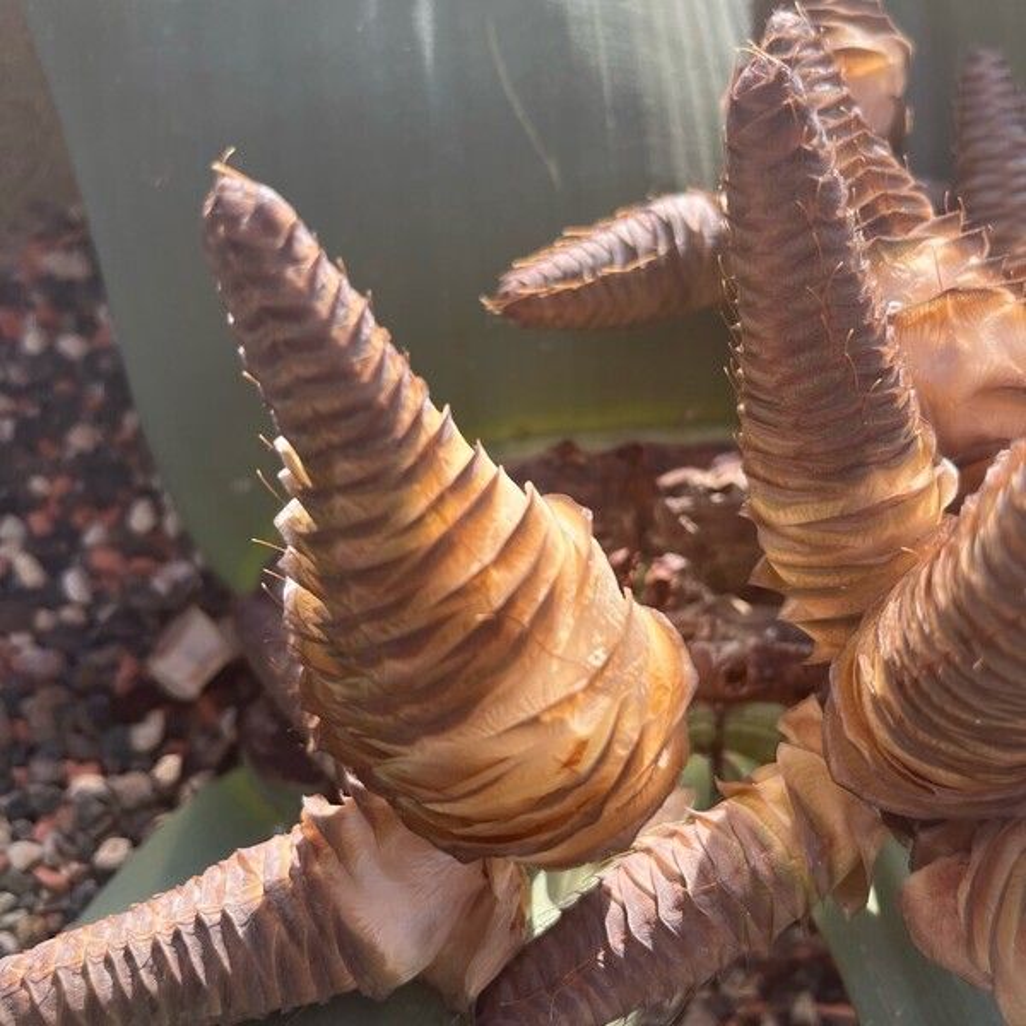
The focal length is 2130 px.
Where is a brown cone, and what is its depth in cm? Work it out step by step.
Location: (442, 582)
Endpoints: (216, 182), (601, 854)
Span in pixels = √((601 − 216)² + (854 − 182)²) = 774 px
Physical span ≈ 6.4 cm
Depth = focal length × physical span / span in pixels = 2130 × 6.4 / 774 = 17.6 cm
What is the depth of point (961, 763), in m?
0.181
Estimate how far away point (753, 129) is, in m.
0.176
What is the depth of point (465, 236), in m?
0.255
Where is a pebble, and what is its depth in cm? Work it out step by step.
Location: (190, 654)
Endpoints: (166, 693), (211, 619)
Span in pixels = √((211 − 166)² + (693 − 619)²) = 87 px
Physical span ≈ 1.2 cm
Depth = focal length × physical span / span in pixels = 2130 × 1.2 / 87 = 29.4 cm
